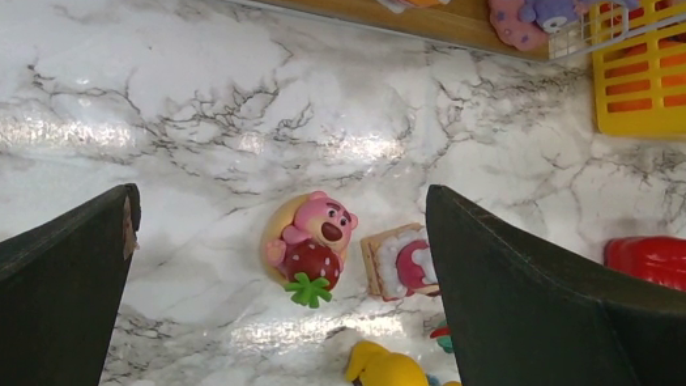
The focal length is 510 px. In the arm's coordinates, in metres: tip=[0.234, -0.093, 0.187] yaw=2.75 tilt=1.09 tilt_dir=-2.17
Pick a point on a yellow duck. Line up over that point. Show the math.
Yellow duck: pixel (393, 381)
Going straight down, the gripper lands at: (187, 210)
Offset right in the image ≈ 0.114 m
Offset up in the image ≈ -0.097 m
Image right, in the arm's axes = (cos(yaw), sin(yaw)) = (cos(2.75), sin(2.75)) = (-0.924, 0.382)
Image up, in the arm's axes = (-sin(yaw), cos(yaw)) = (-0.382, -0.924)
Move = offset right × image right + offset up × image up = 0.114 × (-0.924, 0.382) + (-0.097) × (-0.382, -0.924) = (-0.068, 0.133) m
New position = tip + move = (0.234, -0.093) + (-0.068, 0.133) = (0.166, 0.040) m
Length of the move = √((-0.068)² + 0.133²) = 0.149 m
Lined up before the move (within 0.02 m)? 0.149 ≥ 0.02, so no
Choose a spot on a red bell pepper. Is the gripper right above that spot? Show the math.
Red bell pepper: pixel (674, 263)
Going straight down, the gripper lands at: (187, 210)
Offset right in the image ≈ 0.354 m
Offset up in the image ≈ -0.038 m
Image right, in the arm's axes = (cos(yaw), sin(yaw)) = (cos(2.75), sin(2.75)) = (-0.924, 0.382)
Image up, in the arm's axes = (-sin(yaw), cos(yaw)) = (-0.382, -0.924)
Move = offset right × image right + offset up × image up = 0.354 × (-0.924, 0.382) + (-0.038) × (-0.382, -0.924) = (-0.313, 0.170) m
New position = tip + move = (0.234, -0.093) + (-0.313, 0.170) = (-0.079, 0.077) m
Length of the move = √((-0.313)² + 0.170²) = 0.356 m
Lined up (within 0.02 m)? 0.356 ≥ 0.02, so no
